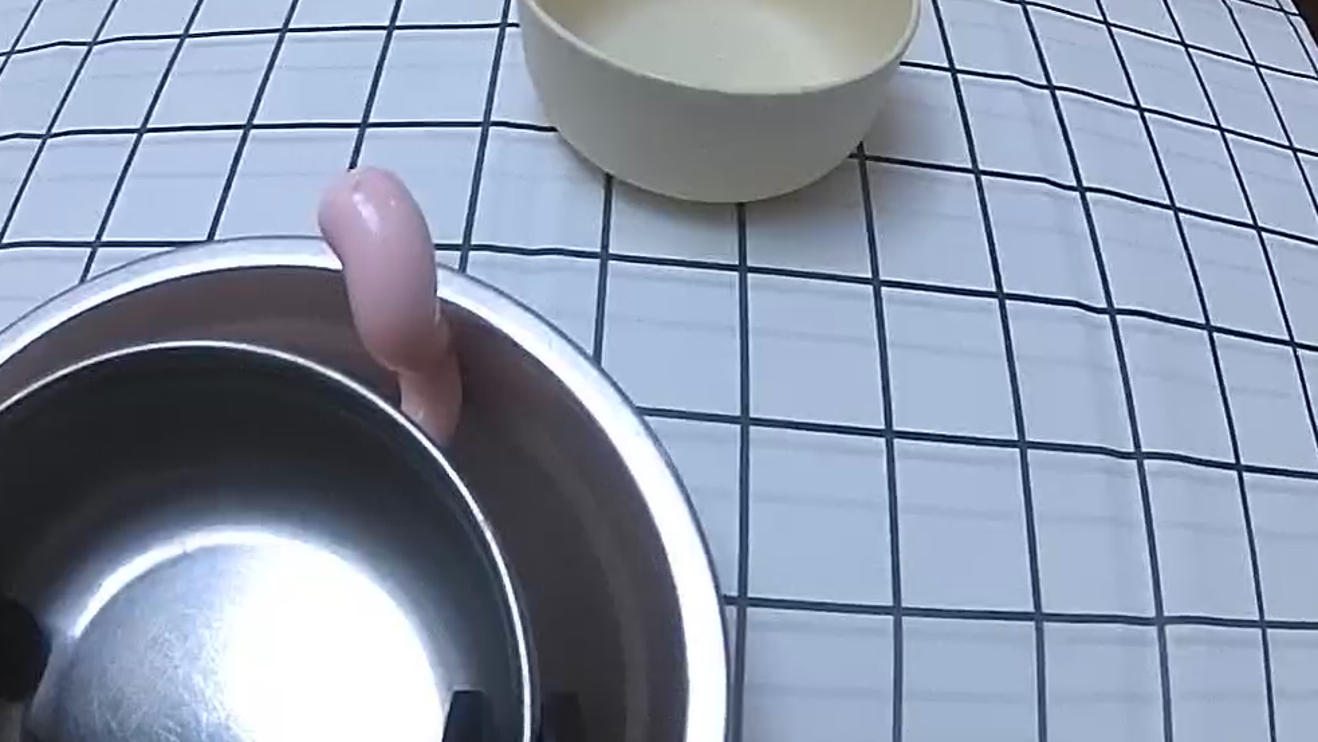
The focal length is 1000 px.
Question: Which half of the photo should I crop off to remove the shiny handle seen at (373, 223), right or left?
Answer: left

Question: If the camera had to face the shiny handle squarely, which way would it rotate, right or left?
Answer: left

